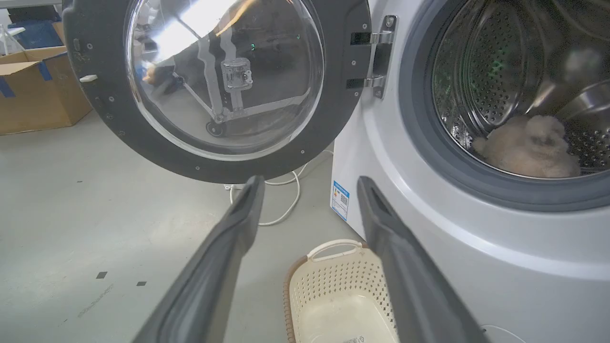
Q1. Is the spot at 77,244 less than 1 metre away from where the picture was taken?
A1. Yep

Q2. How much more distant than the spot at 259,45 is the spot at 296,141? Reply in plain English.
A2. Relative to the camera, the spot at 296,141 is deeper than the spot at 259,45 by 0.137 metres.

Q3. How far away does the spot at 316,158 sit from the point where this was shot? Reply in plain English.
A3. Judging by eye, the spot at 316,158 is 1.040 metres from the camera.

Q4. Tell me: the spot at 212,189 or the spot at 344,289, which is nearer the camera? Reply in plain English.
A4. Out of the spot at 212,189 and the spot at 344,289, closest to the camera is the spot at 344,289.

Q5. the spot at 136,64 further than 0.6 metres from cam
A5. Nope

